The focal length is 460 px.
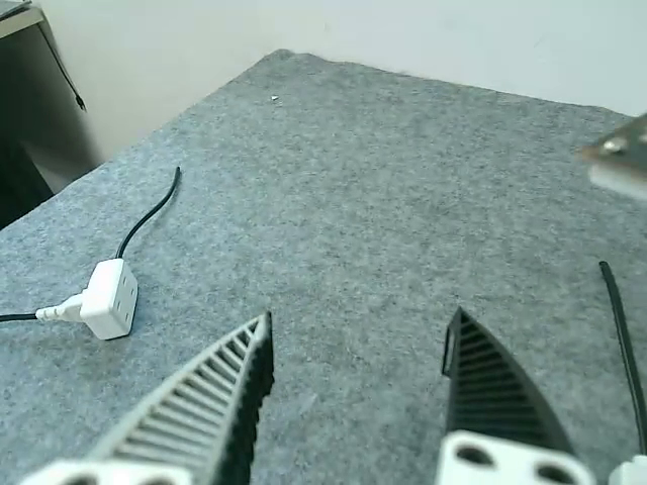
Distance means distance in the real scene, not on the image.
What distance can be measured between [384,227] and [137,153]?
255 millimetres

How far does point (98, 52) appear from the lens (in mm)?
824

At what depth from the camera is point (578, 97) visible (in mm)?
414

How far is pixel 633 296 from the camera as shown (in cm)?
27.4

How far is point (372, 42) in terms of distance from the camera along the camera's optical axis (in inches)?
19.73

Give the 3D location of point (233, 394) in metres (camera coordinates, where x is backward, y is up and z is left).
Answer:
(-0.091, -0.030, 0.018)

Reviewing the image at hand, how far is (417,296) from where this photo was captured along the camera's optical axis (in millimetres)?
289

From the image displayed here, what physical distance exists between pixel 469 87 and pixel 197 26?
397 millimetres

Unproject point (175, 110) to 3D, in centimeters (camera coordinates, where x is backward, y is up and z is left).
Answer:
(-79.7, 23.0, 25.4)

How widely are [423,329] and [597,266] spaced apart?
0.402 feet

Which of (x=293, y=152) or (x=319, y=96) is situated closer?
(x=293, y=152)

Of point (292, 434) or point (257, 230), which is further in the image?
point (257, 230)

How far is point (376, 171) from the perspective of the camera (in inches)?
14.92

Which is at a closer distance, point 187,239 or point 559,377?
point 559,377

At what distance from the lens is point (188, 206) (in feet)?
1.227

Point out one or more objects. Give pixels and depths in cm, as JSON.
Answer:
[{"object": "seated plug", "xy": [62, 310], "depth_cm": 28.1}]

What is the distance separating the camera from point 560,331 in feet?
0.860

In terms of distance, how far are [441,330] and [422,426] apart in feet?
0.192
